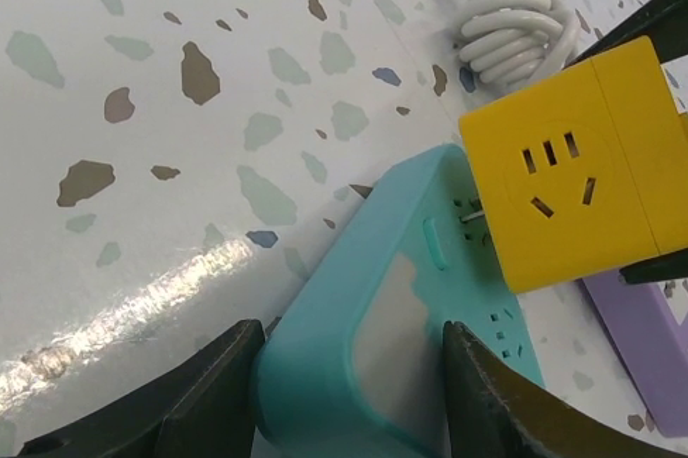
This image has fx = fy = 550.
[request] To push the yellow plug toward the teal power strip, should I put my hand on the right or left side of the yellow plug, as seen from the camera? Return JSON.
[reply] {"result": "right"}
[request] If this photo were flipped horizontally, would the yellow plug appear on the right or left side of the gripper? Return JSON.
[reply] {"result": "left"}
